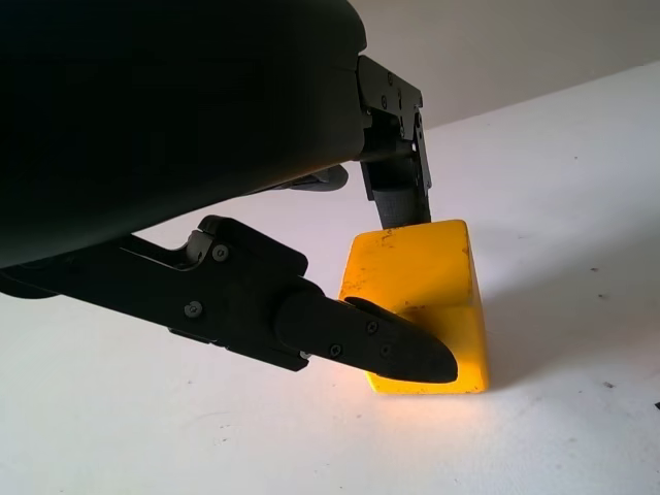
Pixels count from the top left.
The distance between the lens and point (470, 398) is 16.4 cm.
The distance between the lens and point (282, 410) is 18.8 cm.
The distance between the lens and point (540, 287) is 20.6 cm.
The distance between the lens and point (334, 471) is 15.3 cm.
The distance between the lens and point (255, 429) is 18.2 cm.
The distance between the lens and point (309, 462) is 16.0 cm.
